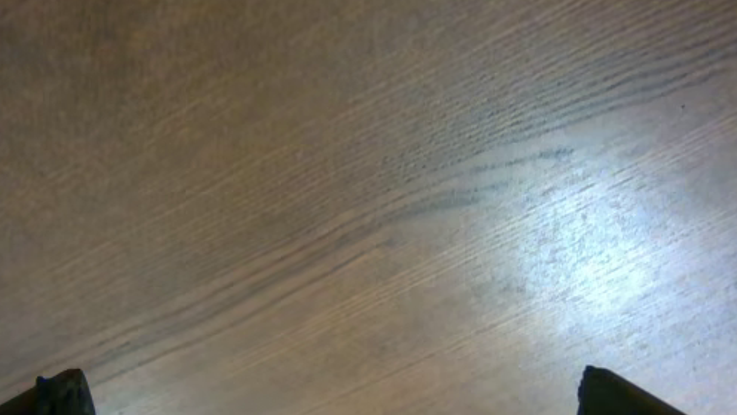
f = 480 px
Need depth of the surface at (437, 2) from the camera. [millimeters]
Around 206mm.
What is the distance between the camera and the surface at (419, 150), in millimeters?
Around 228mm.
Say the depth of the surface at (30, 155). [millimeters]
Around 198mm.
Can you tell how far the surface at (103, 289) is from the camera, in millimeters?
Around 225mm.
Checking: how far is the surface at (103, 289) from the surface at (437, 2), in millimeters?
Around 204mm.
From the surface at (419, 150), how far is the surface at (608, 3), in millimeters?
Around 101mm.
what is distance of the surface at (64, 295) to the camera
[millimeters]
Around 223mm.
The surface at (442, 143) — depth, in millimeters?
Around 228mm.
